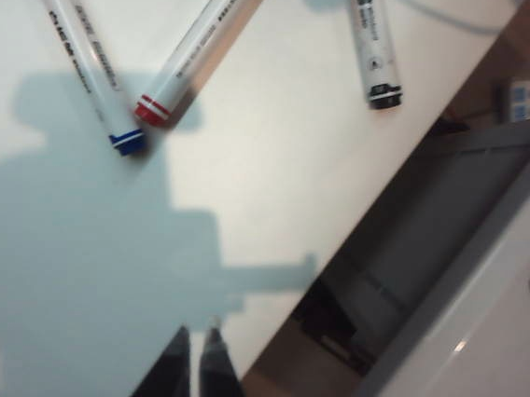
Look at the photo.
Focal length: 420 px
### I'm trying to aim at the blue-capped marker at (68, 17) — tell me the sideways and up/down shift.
Left 70 millimetres, up 48 millimetres.

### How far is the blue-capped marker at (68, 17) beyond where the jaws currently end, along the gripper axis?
139 millimetres.

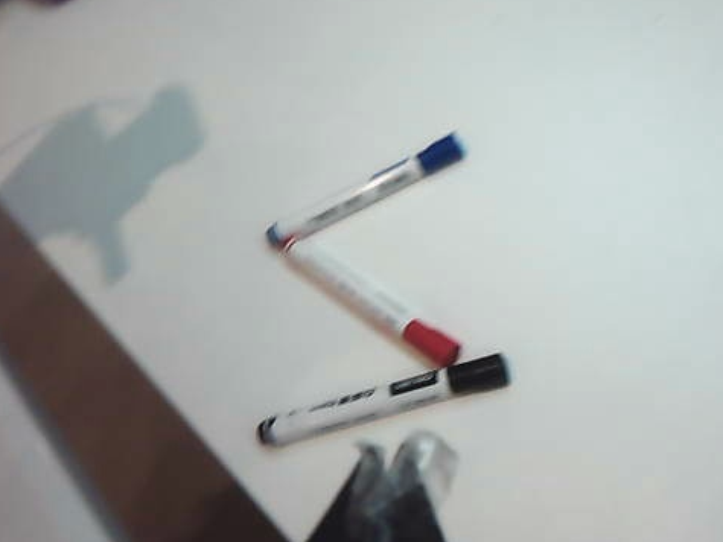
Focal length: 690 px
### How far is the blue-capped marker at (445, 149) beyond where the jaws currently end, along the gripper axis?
339 millimetres.

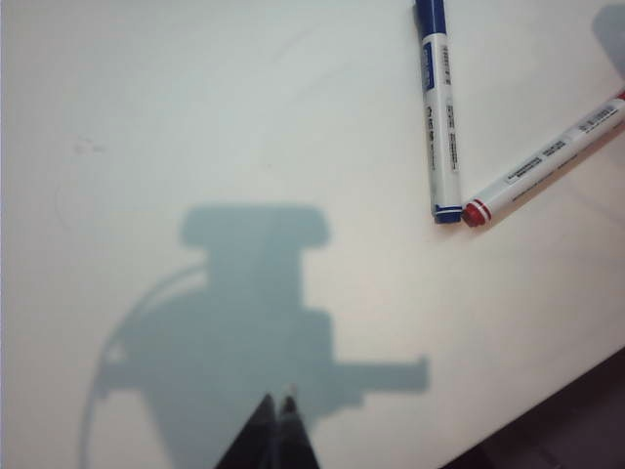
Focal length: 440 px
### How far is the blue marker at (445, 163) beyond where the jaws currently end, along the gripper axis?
186 millimetres.

